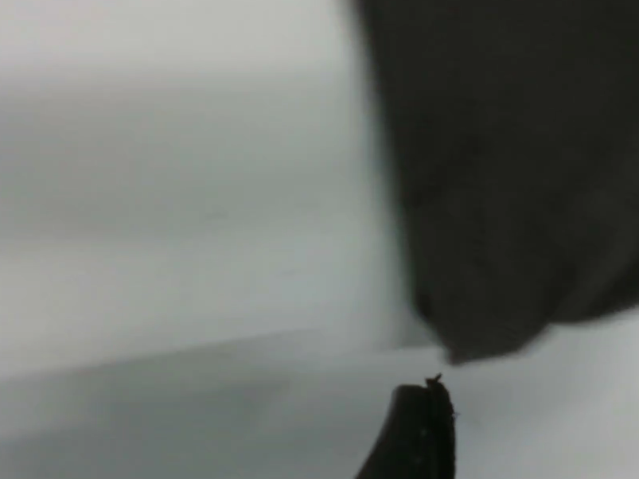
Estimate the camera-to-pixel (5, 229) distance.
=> Roughly 140 millimetres.
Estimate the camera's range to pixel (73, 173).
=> Roughly 137 millimetres.
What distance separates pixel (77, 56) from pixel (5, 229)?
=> Roughly 35 millimetres.
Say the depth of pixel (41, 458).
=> Roughly 160 millimetres.
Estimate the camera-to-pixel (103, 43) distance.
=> Roughly 130 millimetres.
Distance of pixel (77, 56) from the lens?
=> Roughly 130 millimetres.
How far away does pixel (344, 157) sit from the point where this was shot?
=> Roughly 144 millimetres.
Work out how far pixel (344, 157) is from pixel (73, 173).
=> Roughly 50 millimetres.
